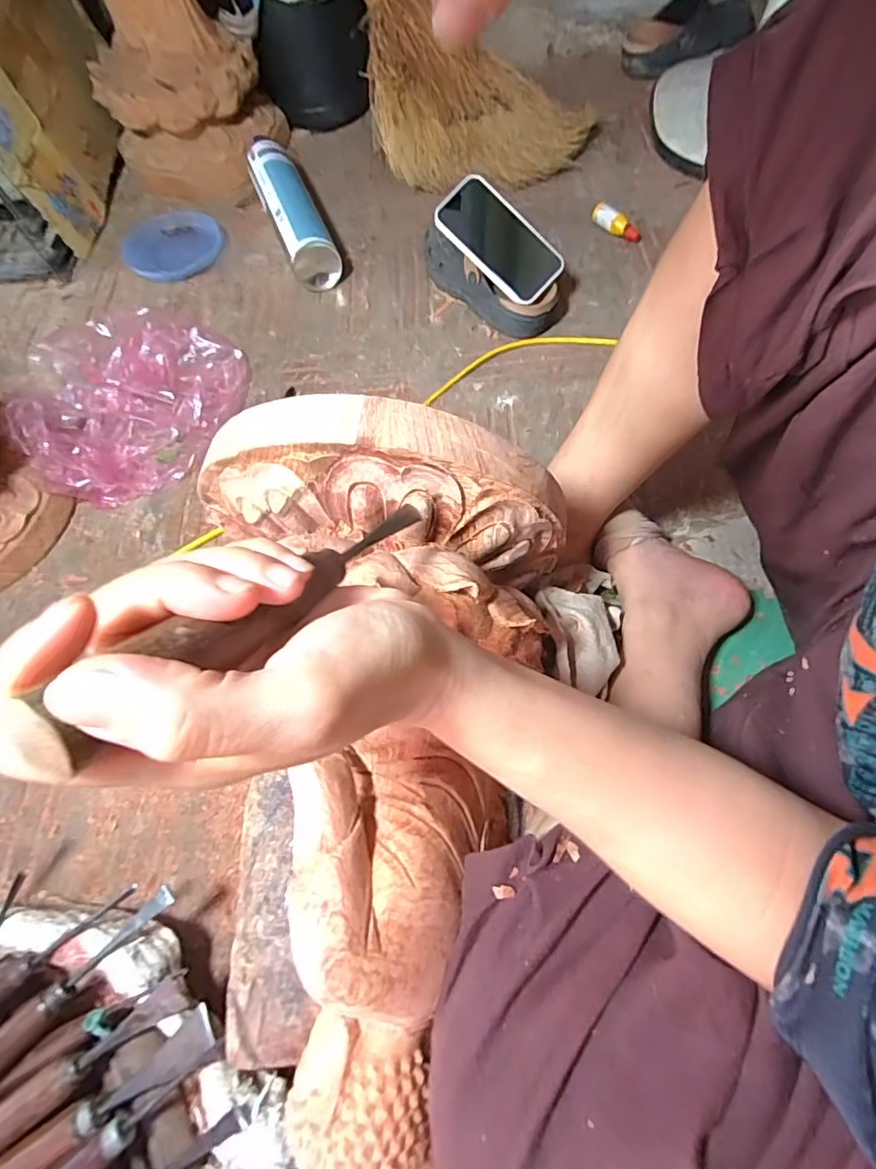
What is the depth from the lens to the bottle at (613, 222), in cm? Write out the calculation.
Edge pixels: (592, 209), (640, 239)
True size across the line of sight: about 7.7 cm
Size in pixels = sqrt((640 - 592)^2 + (239 - 209)^2) = 57 px
Focal length: about 520 px
Depth = focal length * true size / size in pixels = 520 * 7.7 / 57 = 70.2 cm
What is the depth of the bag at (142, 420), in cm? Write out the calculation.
Edge pixels: (3, 400), (246, 400)
True size across the line of sight: about 27.5 cm
Size in pixels = 246 - 3 = 243 px
Depth = focal length * true size / size in pixels = 520 * 27.5 / 243 = 58.8 cm
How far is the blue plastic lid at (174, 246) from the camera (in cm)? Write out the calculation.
Edge pixels: (121, 246), (224, 246)
True size across the line of sight: about 14.7 cm
Size in pixels = 224 - 121 = 103 px
Depth = focal length * true size / size in pixels = 520 * 14.7 / 103 = 74.2 cm
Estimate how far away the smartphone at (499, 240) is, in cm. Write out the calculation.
Edge pixels: (449, 193), (548, 292)
True size across the line of sight: about 16.0 cm
Size in pixels = sqrt((548 - 449)^2 + (292 - 193)^2) = 140 px
Depth = focal length * true size / size in pixels = 520 * 16.0 / 140 = 59.4 cm
